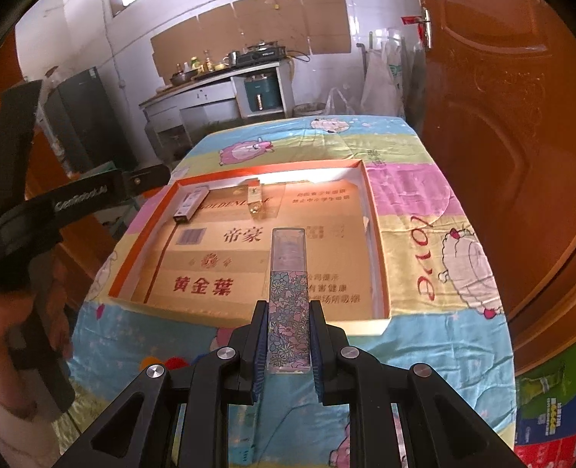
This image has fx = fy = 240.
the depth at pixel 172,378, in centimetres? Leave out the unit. 6.5
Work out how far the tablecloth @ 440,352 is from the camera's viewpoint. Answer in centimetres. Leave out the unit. 15.0
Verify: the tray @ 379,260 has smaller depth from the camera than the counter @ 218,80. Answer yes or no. Yes
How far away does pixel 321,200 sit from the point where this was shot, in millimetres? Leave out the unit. 299
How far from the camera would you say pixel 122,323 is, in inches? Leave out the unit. 8.7
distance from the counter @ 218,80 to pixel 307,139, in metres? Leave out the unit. 1.377
